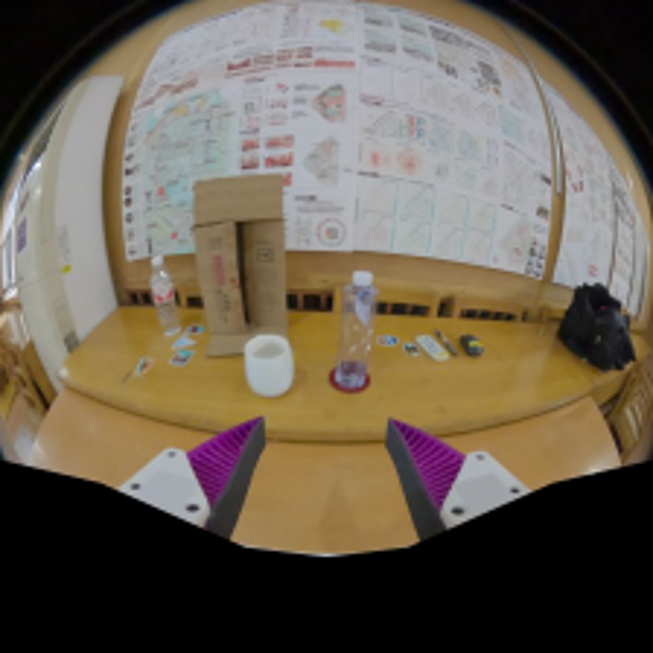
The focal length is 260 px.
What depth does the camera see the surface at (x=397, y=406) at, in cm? That's 47.4 centimetres.
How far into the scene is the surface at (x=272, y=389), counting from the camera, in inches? Somewhere near 18.3 inches.
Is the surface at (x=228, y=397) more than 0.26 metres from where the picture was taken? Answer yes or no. Yes
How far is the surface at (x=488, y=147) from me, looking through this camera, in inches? The depth is 21.4 inches.
